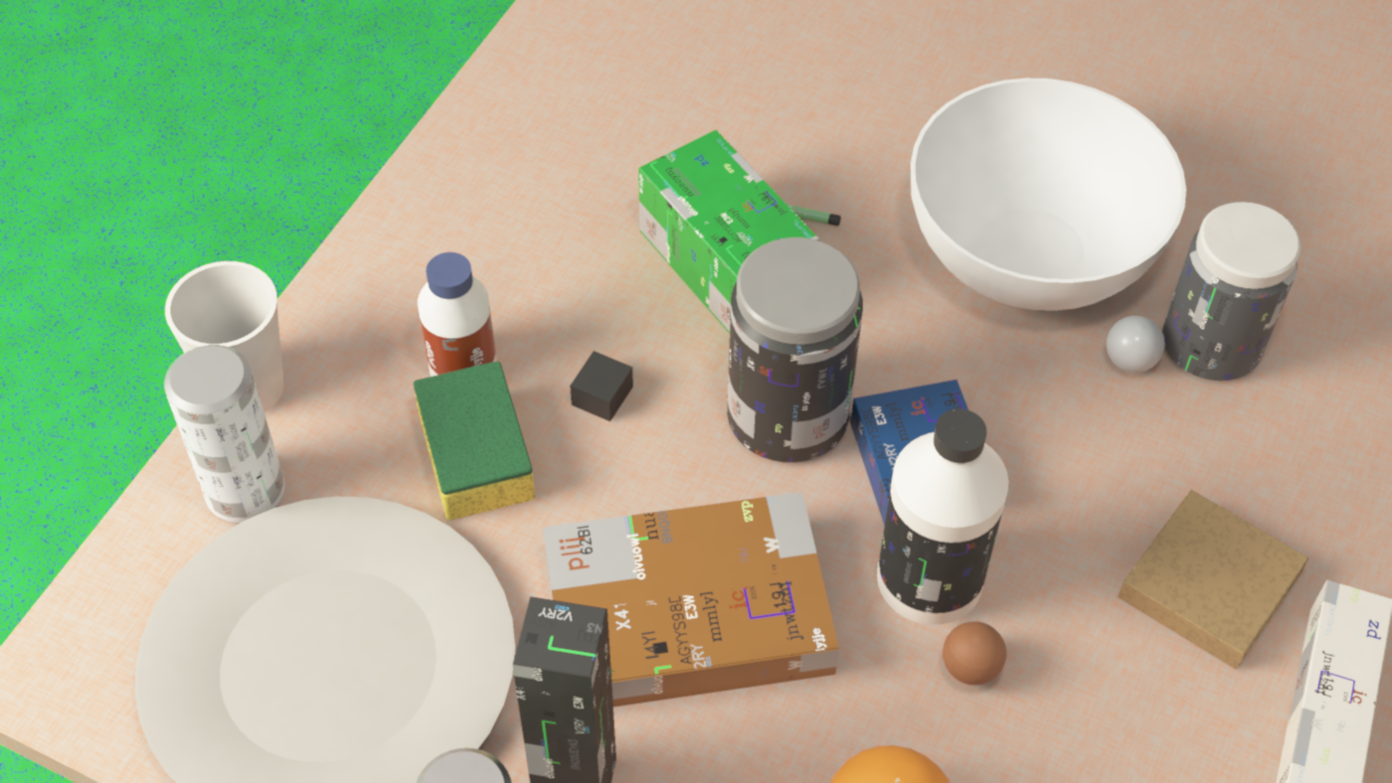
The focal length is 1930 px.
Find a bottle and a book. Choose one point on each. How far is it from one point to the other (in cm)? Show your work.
Bottle: pixel (454, 316), depth ≈ 128.3 cm
Book: pixel (701, 595), depth ≈ 121.5 cm
Gap in the image plane ≈ 24.2 cm
Depth gap = 128.3 − 121.5 = 6.8 cm
Distance = √(gap in the image plane² + depth gap²) = √(24.2² + 6.8²) = 25.1 cm
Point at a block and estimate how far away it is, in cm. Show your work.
Position in the image: (602, 386)
Edge pixels: (589, 413), (613, 359)
Span in pixels = √((613 − 589)² + (413 − 359)²) = 59 px
Physical span ≈ 4.1 cm
Depth = focal length × physical span / span in pixels = 1930 × 4.1 / 59 = 134.1 cm
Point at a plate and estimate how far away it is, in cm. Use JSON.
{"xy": [324, 649], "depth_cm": 122.5}
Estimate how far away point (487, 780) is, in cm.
103.3
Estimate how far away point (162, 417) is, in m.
2.223
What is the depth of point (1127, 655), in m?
1.231
